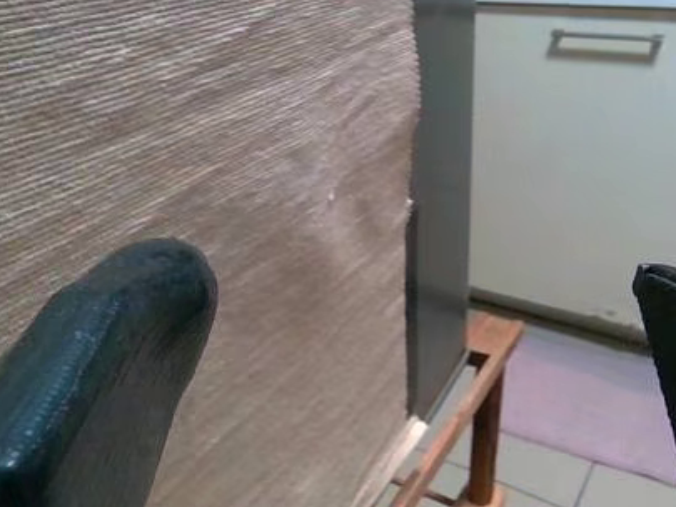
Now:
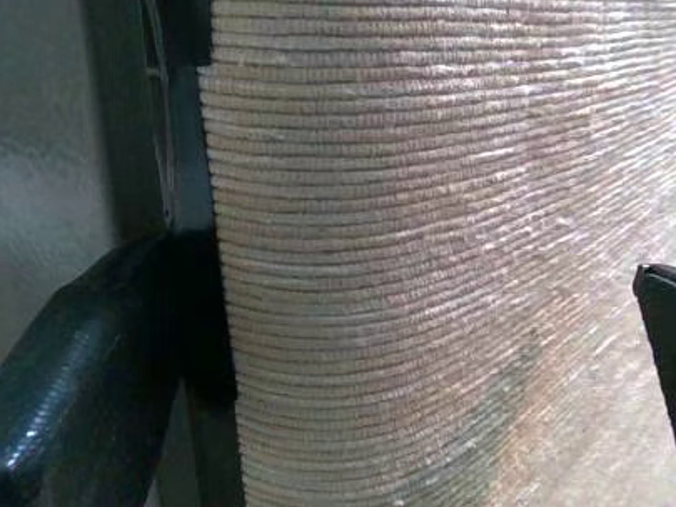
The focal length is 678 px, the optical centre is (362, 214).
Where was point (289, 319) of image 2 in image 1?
out of view
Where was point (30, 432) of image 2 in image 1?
on the gripper
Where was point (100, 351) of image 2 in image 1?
on the gripper
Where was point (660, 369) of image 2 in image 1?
on the gripper
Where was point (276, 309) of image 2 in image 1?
out of view
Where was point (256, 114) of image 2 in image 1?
out of view
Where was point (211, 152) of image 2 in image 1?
out of view
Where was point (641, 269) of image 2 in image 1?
on the gripper
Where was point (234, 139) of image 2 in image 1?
out of view
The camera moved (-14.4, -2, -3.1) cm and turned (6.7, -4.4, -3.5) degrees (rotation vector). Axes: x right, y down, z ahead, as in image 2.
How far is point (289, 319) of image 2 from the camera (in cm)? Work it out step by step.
In image 1: out of view, so can't triangulate
Depth: about 8.1 cm
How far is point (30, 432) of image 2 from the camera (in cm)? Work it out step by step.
In image 1: it moves with the camera, so can't triangulate
Depth: about 6.0 cm
